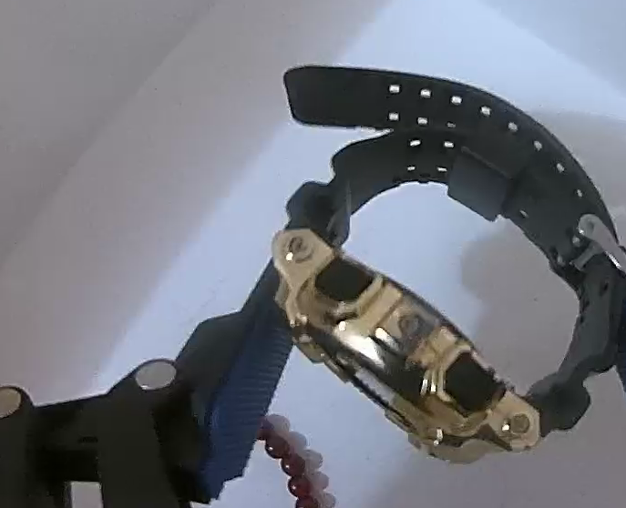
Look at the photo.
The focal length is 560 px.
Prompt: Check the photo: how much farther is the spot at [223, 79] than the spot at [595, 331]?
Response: about 11 centimetres

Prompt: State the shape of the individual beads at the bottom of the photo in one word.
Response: Round

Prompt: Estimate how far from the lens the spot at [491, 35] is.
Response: about 18 centimetres

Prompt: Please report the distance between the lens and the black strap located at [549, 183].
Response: about 10 centimetres

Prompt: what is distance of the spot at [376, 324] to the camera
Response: about 8 centimetres

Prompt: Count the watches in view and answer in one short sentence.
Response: There is one watch.

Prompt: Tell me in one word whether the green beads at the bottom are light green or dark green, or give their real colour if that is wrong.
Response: Red

